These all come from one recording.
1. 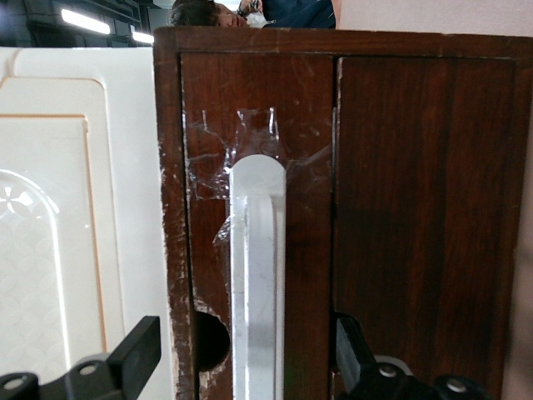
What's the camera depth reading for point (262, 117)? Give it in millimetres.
It's roughly 170 millimeters from the lens.

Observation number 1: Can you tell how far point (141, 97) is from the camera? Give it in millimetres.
Its depth is about 174 millimeters.

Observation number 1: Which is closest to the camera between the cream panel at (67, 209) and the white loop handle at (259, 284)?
The white loop handle is closer.

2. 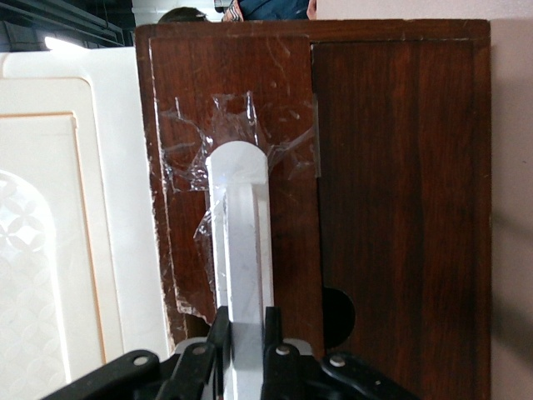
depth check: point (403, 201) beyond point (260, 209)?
yes

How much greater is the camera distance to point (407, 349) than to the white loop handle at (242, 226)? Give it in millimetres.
67 millimeters more distance.

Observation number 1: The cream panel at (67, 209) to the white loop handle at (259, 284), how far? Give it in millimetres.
About 119 millimeters apart.

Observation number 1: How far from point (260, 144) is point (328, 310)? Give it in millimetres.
Close to 104 millimeters.

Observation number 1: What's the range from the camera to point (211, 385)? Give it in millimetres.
The camera is 195 millimeters from point (211, 385).

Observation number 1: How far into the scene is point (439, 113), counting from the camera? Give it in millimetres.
175 millimeters from the camera.

